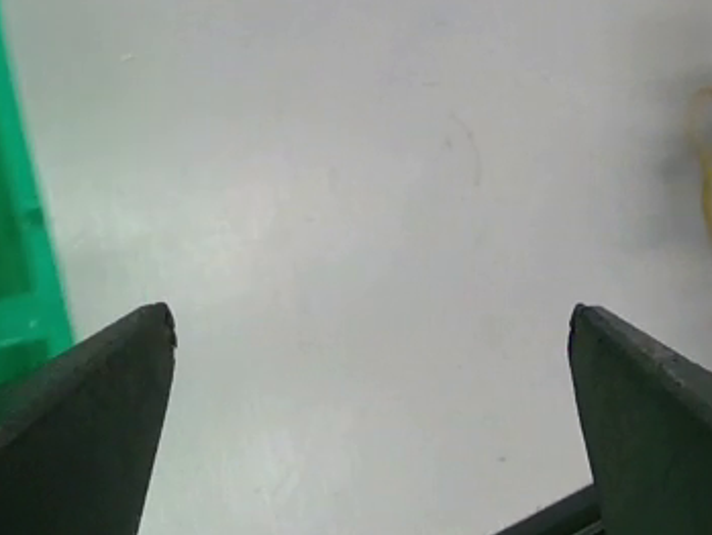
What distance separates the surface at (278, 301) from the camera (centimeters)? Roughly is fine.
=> 41
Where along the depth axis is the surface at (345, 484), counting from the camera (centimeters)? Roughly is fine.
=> 43
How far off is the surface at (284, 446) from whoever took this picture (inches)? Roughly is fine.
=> 16
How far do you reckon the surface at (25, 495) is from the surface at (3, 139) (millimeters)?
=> 217
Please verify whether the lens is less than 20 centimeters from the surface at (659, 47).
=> no
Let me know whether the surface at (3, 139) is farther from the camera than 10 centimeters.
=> yes
